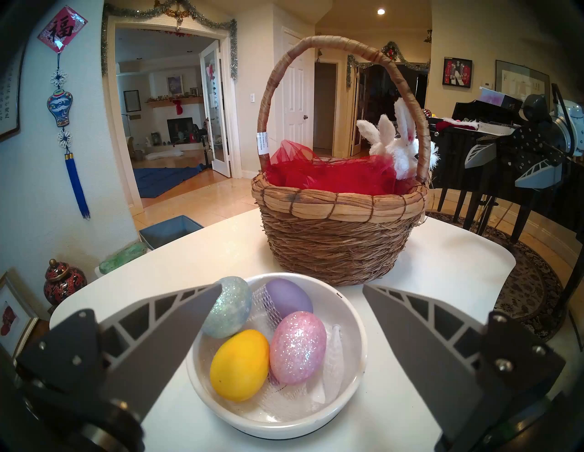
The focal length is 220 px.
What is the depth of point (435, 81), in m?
2.267
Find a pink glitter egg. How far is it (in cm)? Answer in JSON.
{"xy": [298, 346], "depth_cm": 15.3}
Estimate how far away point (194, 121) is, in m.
4.439
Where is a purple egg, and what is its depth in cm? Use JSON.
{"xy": [289, 300], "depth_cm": 19.7}
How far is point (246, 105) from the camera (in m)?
3.010
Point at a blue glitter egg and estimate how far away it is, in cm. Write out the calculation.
Location: (229, 311)
Edges: (219, 338), (240, 277)
Size in the image = sqrt((240 - 219)^2 + (338 - 277)^2) = 65 px
Actual size ≈ 4.9 cm
Depth = focal length * actual size / size in the image = 220 * 4.9 / 65 = 16.6 cm
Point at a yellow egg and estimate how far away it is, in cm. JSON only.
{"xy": [238, 365], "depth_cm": 14.3}
